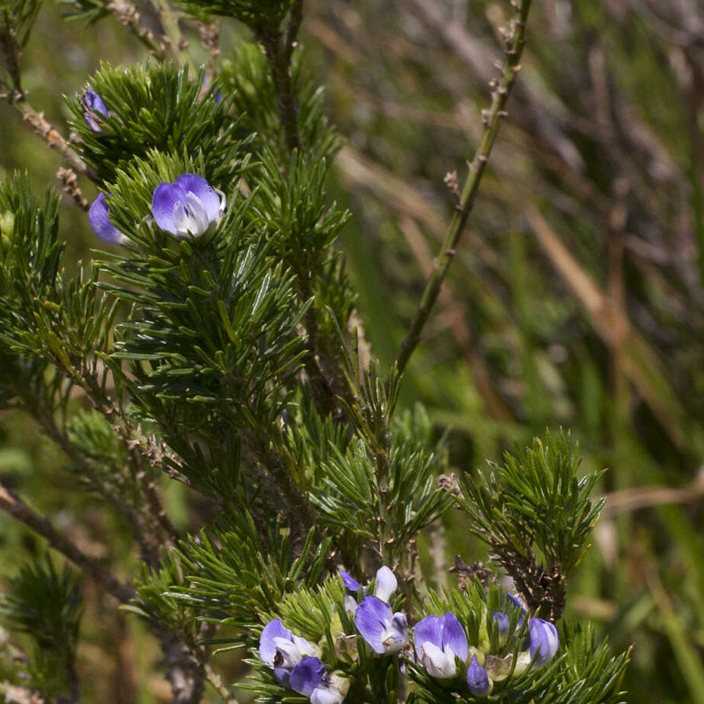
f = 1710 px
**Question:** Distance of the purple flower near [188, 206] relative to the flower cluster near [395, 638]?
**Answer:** 7.7 centimetres

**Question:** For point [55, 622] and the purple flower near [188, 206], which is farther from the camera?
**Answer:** Point [55, 622]

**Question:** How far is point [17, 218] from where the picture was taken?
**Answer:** 29.7 centimetres

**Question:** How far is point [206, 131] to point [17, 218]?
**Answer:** 3.8 centimetres

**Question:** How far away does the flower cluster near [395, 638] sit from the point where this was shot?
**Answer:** 27.4 centimetres

